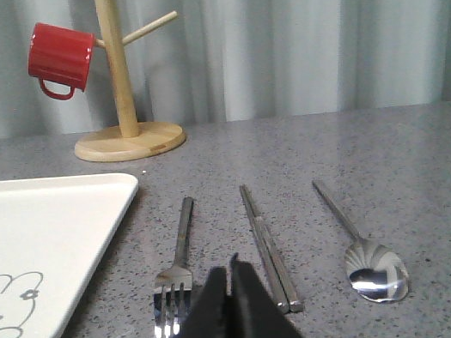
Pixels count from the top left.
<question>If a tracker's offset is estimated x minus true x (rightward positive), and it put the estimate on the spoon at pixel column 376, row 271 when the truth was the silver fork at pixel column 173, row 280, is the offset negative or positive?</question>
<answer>Positive.</answer>
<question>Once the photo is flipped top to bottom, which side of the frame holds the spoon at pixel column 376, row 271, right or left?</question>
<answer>Right.</answer>
